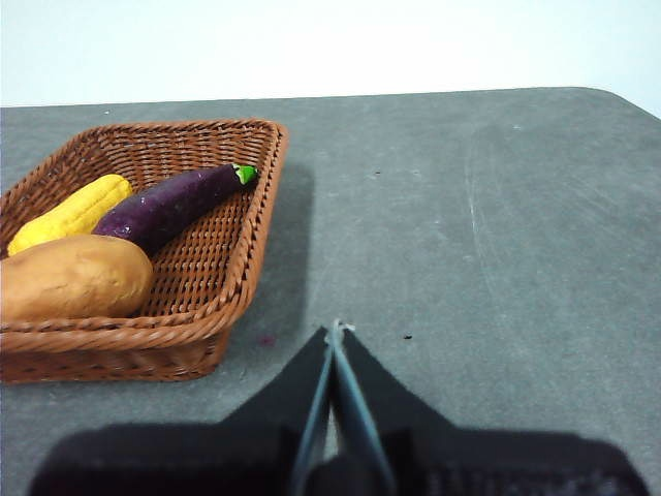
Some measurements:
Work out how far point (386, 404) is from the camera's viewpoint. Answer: It's about 8.5cm away.
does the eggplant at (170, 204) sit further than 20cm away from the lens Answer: Yes
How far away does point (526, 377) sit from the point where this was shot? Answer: Around 26.6cm.
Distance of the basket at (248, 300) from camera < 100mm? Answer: No
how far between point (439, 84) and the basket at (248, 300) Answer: About 58.5cm, straight-line.
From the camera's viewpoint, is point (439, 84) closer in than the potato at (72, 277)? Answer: No
